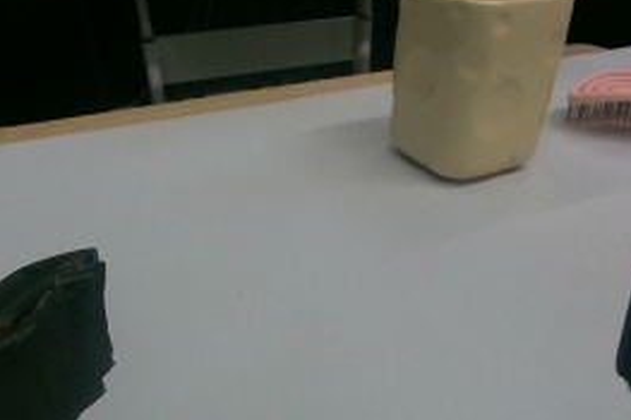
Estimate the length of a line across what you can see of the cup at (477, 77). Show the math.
Physical size ≈ 10.0 cm
Opposite edges: (393, 69), (553, 85)
Size in the image = √((553 - 393)² + (85 - 69)²) = 161 px
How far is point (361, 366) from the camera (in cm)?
21.5
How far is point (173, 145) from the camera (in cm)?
39.3
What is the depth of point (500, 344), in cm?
22.5
